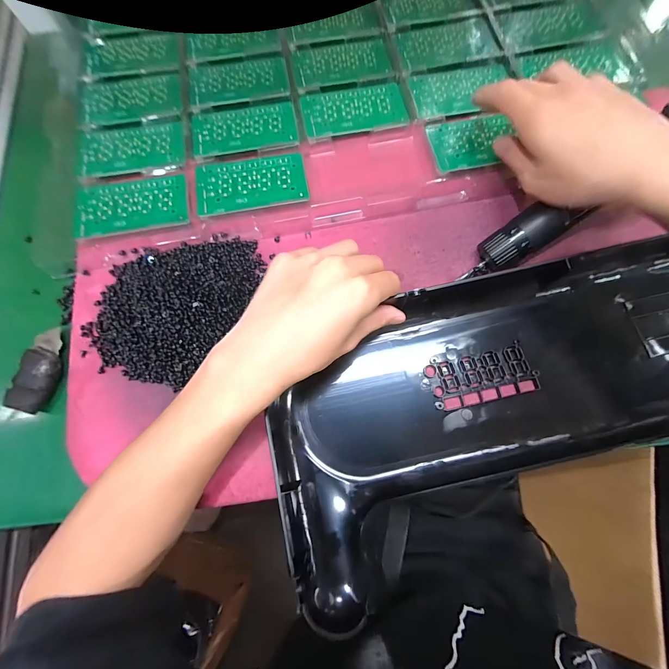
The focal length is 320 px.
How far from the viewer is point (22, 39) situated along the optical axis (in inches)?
15.06

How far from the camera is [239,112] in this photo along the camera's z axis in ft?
1.101

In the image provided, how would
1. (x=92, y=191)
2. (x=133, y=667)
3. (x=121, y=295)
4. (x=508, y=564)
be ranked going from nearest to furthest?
1. (x=133, y=667)
2. (x=121, y=295)
3. (x=92, y=191)
4. (x=508, y=564)

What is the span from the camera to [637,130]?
0.197m

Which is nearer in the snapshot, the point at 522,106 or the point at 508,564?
the point at 522,106

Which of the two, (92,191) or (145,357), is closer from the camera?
(145,357)

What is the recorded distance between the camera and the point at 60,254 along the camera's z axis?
30.3 cm

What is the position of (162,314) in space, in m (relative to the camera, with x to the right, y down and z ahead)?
(-0.141, -0.016, 0.263)

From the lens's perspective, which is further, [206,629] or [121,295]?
[206,629]

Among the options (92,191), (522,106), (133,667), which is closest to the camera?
(133,667)

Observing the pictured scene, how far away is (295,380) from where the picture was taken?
20.8cm

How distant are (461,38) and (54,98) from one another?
1.482ft

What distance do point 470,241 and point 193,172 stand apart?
0.275 m

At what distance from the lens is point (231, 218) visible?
30.1cm

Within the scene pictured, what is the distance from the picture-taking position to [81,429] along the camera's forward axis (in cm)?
26.8

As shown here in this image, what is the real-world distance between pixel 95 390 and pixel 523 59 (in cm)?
53.6

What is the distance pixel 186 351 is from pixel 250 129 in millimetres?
234

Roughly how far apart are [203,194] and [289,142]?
0.100 metres

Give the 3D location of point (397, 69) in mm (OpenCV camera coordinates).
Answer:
(68, -287, 347)

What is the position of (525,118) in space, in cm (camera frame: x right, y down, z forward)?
(13.8, -15.6, 23.2)

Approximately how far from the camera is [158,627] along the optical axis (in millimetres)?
215

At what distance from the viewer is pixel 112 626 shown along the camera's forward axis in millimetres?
205
